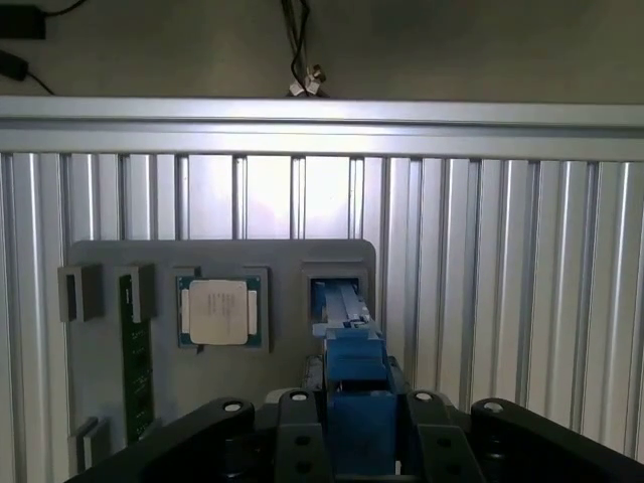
Question: Are the camera and the ribbed aluminium table at pixel (502, 301) less than 12 centimetres apart? Reply YES or NO. Answer 'can't see it' if you can't see it.
Answer: NO

Question: Any green memory stick in view? Reply YES or NO.
Answer: YES

Question: Out of point (121, 40) and point (383, 409), which is closer in?
Answer: Point (383, 409)

Question: Compute the depth of the grey parts tray at pixel (291, 264) in camera coordinates. Answer 'can't see it' if you can't see it.
Answer: Roughly 26.4 centimetres

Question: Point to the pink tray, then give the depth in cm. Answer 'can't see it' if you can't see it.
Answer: can't see it

Question: Work out how far point (624, 297) is from the camera's viewpoint.
Answer: Roughly 27.1 centimetres

